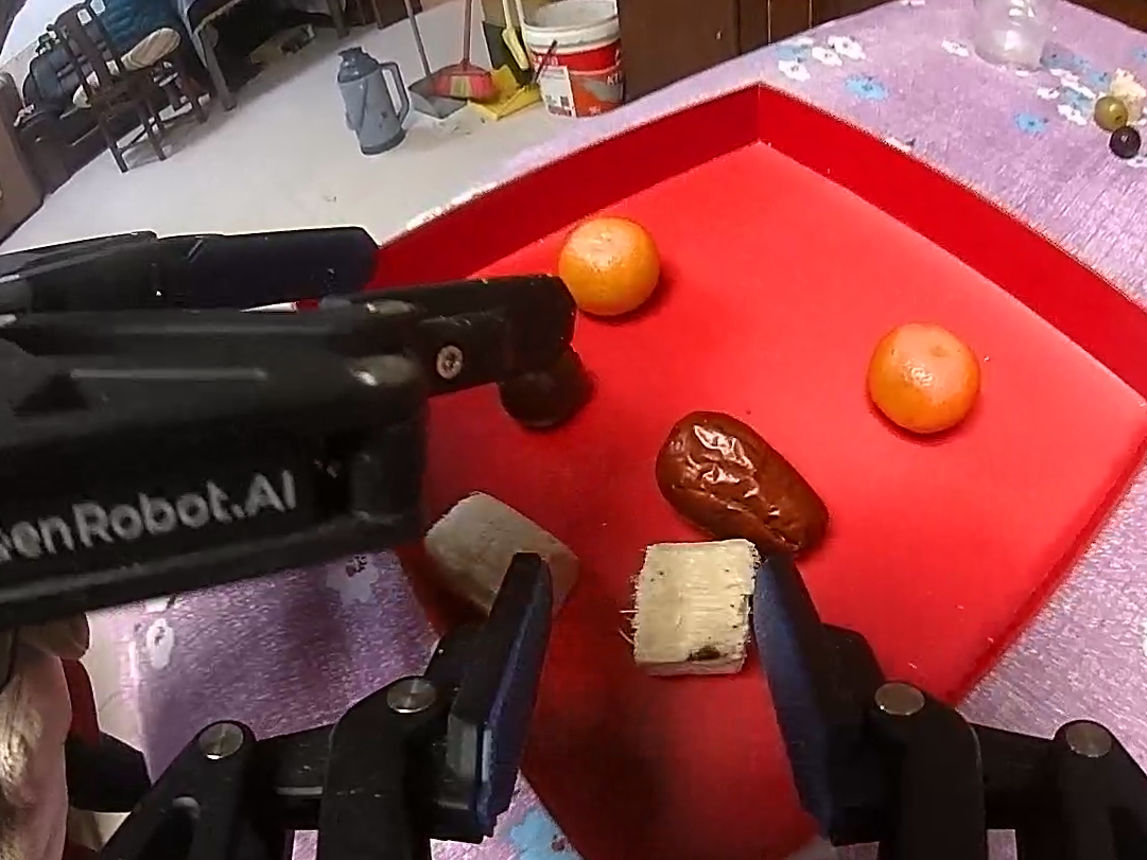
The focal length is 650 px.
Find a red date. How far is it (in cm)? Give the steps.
Position in the image: (741, 485)
Endpoints: (670, 430), (806, 554)
Apparent size = √((806 − 670)² + (554 − 430)²) = 184 px
Real size ≈ 4.8 cm
Depth = focal length × real size / apparent size = 650 × 4.8 / 184 = 17.0 cm
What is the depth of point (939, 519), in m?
0.176
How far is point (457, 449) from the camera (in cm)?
20.7
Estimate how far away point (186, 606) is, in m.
0.170
